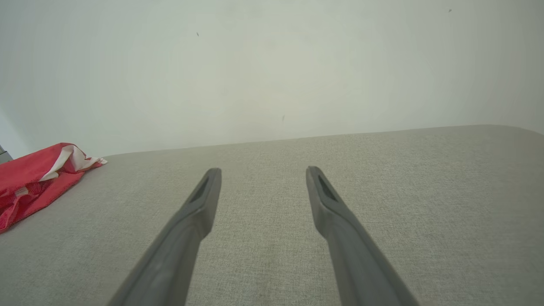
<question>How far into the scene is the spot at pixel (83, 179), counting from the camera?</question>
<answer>0.445m</answer>
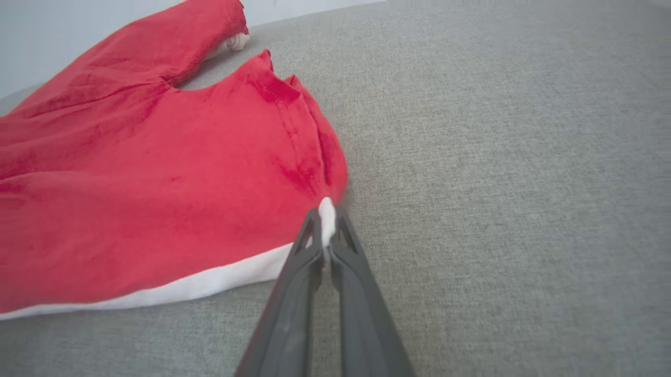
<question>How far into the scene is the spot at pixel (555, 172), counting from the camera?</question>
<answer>0.119m</answer>
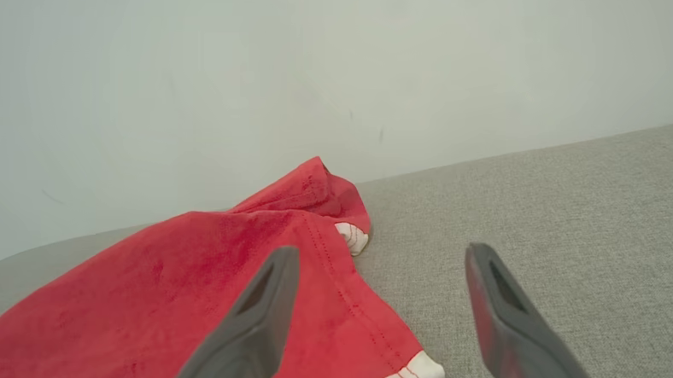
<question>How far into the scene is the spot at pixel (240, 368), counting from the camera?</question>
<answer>0.077m</answer>
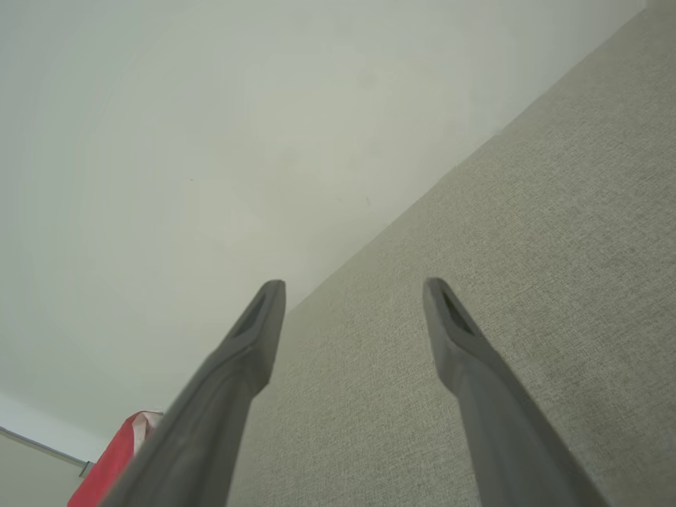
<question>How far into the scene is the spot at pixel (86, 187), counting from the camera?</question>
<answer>0.670m</answer>
